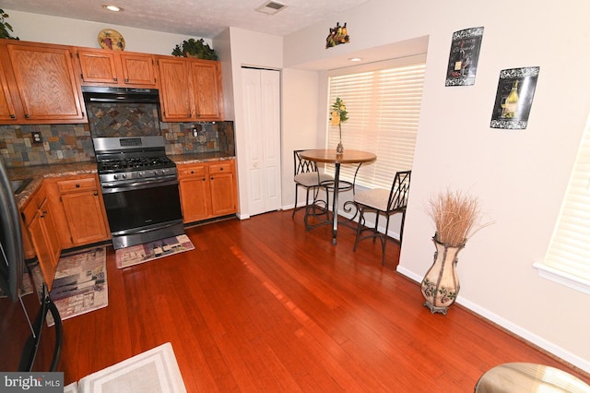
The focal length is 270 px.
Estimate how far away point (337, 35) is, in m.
2.842
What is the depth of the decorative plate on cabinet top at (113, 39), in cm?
313.5
